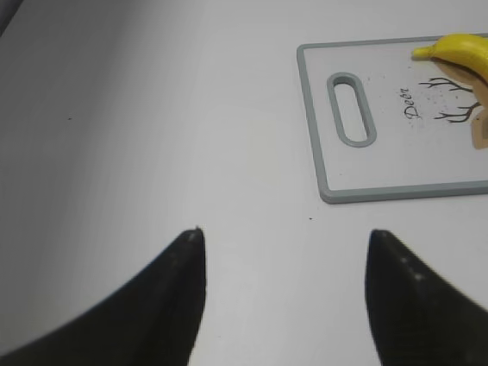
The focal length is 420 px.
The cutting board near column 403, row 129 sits 0.348 m from the gripper's fingertips.
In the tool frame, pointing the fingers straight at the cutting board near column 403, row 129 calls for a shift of 0.125 m to the right and 0.062 m down.
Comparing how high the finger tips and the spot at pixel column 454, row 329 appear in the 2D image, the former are higher.
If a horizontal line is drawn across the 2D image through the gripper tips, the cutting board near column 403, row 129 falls above it.
